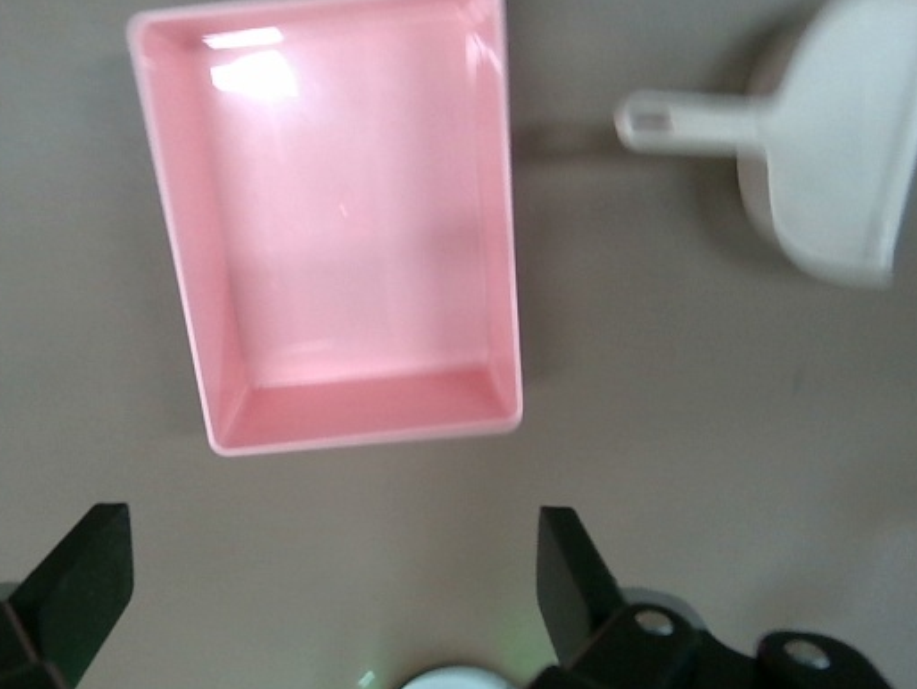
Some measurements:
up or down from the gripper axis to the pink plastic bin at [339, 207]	up
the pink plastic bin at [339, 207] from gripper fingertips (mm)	434
